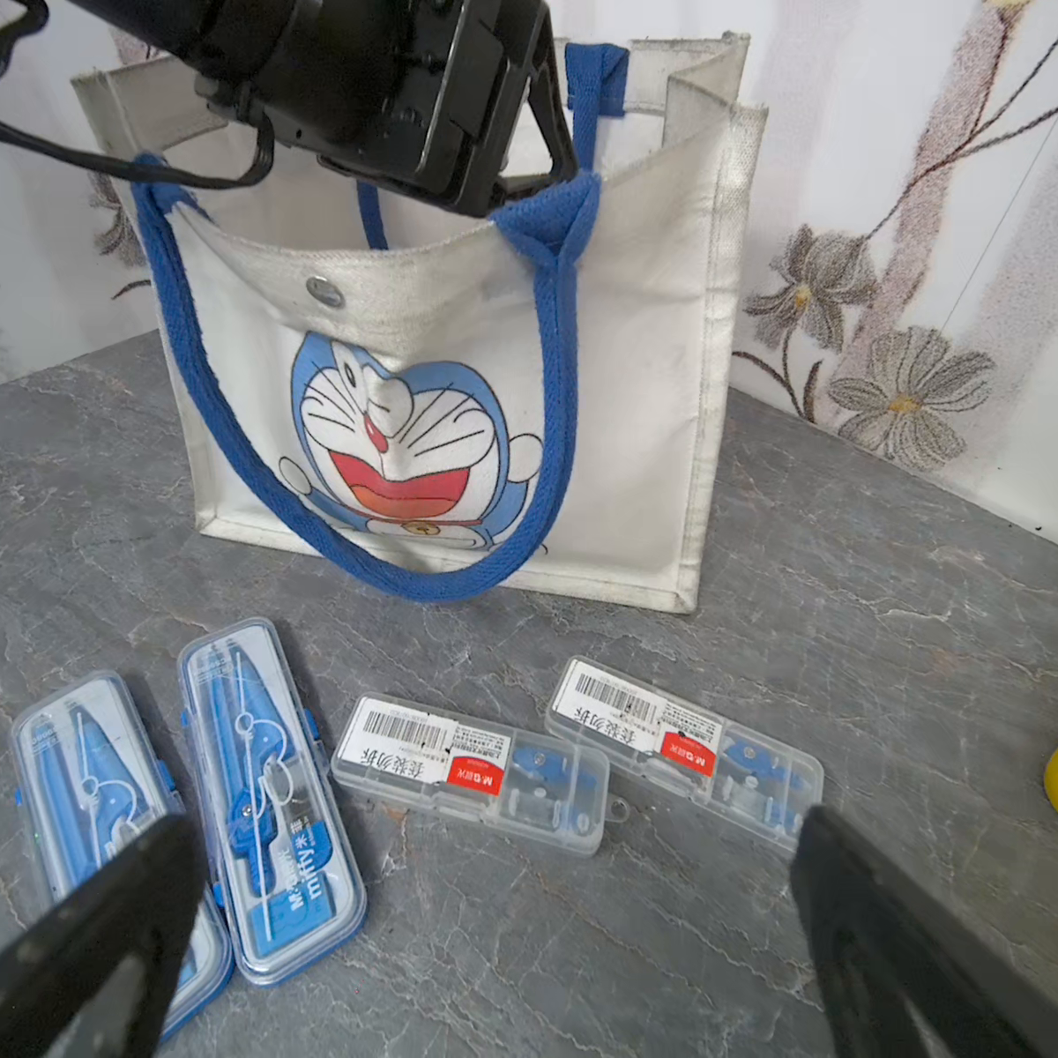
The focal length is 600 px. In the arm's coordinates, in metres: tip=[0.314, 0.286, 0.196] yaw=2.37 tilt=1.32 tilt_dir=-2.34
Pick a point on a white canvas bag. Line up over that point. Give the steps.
White canvas bag: at (635, 413)
Spot straight below the gripper: below the picture
Gap right in the picture ≈ 0.065 m
Gap up in the picture ≈ 0.191 m
Picture right, in the arm's axes = (cos(yaw), sin(yaw)) = (cos(2.37), sin(2.37)) = (-0.717, 0.697)
Picture up, in the arm's axes = (-sin(yaw), cos(yaw)) = (-0.697, -0.717)
Move = gap right × picture right + gap up × picture up = 0.065 × (-0.717, 0.697) + 0.191 × (-0.697, -0.717) = (-0.180, -0.092) m
Target = tip + move = (0.314, 0.286) + (-0.180, -0.092) = (0.134, 0.194) m
Distance to move = √((-0.180)² + (-0.092)²) = 0.202 m
Lined up already (within 0.02 m)? 0.202 ≥ 0.02, so no
